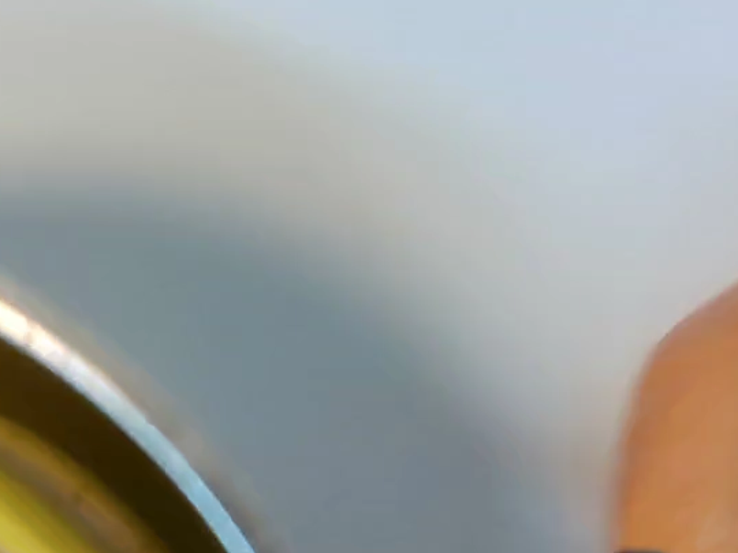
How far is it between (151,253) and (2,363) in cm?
8.3

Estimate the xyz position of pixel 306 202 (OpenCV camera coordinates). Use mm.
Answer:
(-15, -17, 294)

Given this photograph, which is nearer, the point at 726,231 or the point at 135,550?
the point at 135,550

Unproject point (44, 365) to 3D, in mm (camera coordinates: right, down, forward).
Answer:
(-54, 15, 209)

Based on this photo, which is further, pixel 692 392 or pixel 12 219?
pixel 12 219

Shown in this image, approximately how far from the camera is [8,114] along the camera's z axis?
0.964 ft

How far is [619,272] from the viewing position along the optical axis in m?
0.292

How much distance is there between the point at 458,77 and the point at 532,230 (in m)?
0.040

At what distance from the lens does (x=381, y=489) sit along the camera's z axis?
286mm

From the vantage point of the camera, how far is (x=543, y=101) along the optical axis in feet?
0.971

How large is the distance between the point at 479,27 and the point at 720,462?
0.121 meters

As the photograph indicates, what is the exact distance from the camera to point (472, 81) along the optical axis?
296 mm

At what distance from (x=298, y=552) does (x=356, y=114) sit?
0.104 meters

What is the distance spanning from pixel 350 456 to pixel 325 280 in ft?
0.137

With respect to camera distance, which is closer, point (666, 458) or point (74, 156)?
point (666, 458)

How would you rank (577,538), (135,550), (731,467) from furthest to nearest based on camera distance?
1. (577,538)
2. (731,467)
3. (135,550)

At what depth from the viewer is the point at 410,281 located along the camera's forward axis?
29.2 cm

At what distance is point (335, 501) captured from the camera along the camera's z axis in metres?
0.285

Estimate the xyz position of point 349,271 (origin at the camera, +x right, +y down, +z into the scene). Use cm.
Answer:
(-0.5, -0.1, 29.2)

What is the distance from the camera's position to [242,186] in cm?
29.4

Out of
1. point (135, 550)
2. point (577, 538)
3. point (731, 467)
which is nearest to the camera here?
point (135, 550)

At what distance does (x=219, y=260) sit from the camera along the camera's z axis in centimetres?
29.1

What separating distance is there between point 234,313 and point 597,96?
0.101 meters
